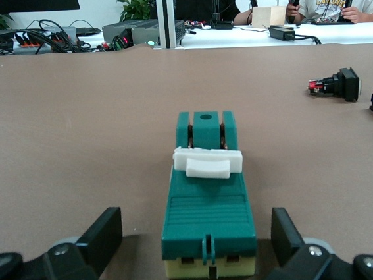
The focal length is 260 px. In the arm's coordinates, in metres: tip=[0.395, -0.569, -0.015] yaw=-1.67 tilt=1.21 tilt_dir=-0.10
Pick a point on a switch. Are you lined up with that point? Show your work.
Switch: at (208, 205)
Where the gripper would land, going straight down: (196, 222)
Offset right in the image ≈ 0.009 m
Offset up in the image ≈ -0.020 m, after correcting for the viewing angle (in raw pixels, the point is above the landing spot)
Image right, in the arm's axes = (cos(yaw), sin(yaw)) = (cos(-1.67), sin(-1.67)) = (-0.099, -0.995)
Image up, in the arm's axes = (-sin(yaw), cos(yaw)) = (0.995, -0.099)
Move = offset right × image right + offset up × image up = 0.009 × (-0.099, -0.995) + (-0.020) × (0.995, -0.099) = (-0.021, -0.007) m
New position = tip + move = (0.395, -0.569) + (-0.021, -0.007) = (0.374, -0.576) m
Distance to move = √((-0.021)² + (-0.007)²) = 0.022 m
Lined up (within 0.02 m)? 0.022 ≥ 0.02, so no
